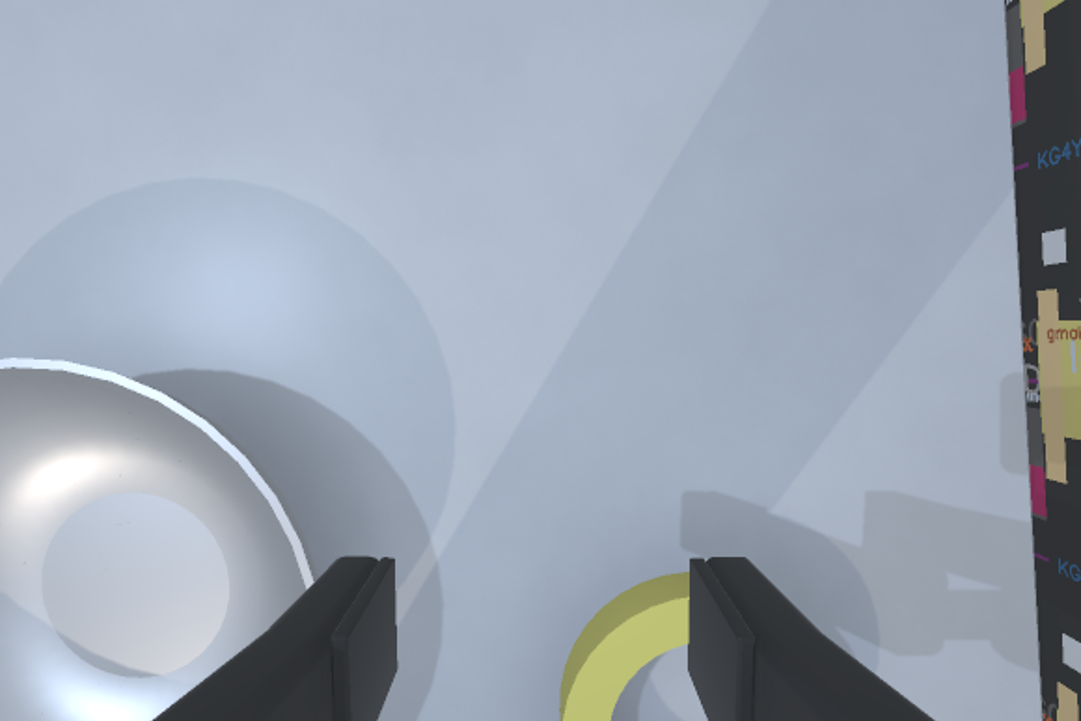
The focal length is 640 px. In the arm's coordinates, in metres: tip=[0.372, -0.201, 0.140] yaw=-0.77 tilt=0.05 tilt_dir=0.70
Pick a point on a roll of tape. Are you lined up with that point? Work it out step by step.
Roll of tape: pixel (595, 692)
Spot straight below the gripper: (539, 458)
Gap right in the image ≈ 0.021 m
Gap up in the image ≈ -0.084 m
Image right, in the arm's axes = (cos(yaw), sin(yaw)) = (cos(-0.77), sin(-0.77)) = (0.718, -0.696)
Image up, in the arm's axes = (-sin(yaw), cos(yaw)) = (0.696, 0.718)
Move = gap right × image right + gap up × image up = 0.021 × (0.718, -0.696) + (-0.084) × (0.696, 0.718) = (-0.043, -0.075) m
Goal = tip + move = (0.372, -0.201) + (-0.043, -0.075) = (0.329, -0.276) m
Distance to move = √((-0.043)² + (-0.075)²) = 0.086 m
Lined up (within 0.02 m)? 0.086 ≥ 0.02, so no
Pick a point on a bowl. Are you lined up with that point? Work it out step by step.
Bowl: pixel (86, 571)
Spot straight below the gripper: (539, 458)
Gap right in the image ≈ -0.185 m
Gap up in the image ≈ -0.044 m
Image right, in the arm's axes = (cos(yaw), sin(yaw)) = (cos(-0.77), sin(-0.77)) = (0.718, -0.696)
Image up, in the arm's axes = (-sin(yaw), cos(yaw)) = (0.696, 0.718)
Move = gap right × image right + gap up × image up = -0.185 × (0.718, -0.696) + (-0.044) × (0.696, 0.718) = (-0.163, 0.097) m
Goal = tip + move = (0.372, -0.201) + (-0.163, 0.097) = (0.209, -0.104) m
Distance to move = √((-0.163)² + 0.097²) = 0.190 m
Lined up (within 0.02 m)? 0.190 ≥ 0.02, so no
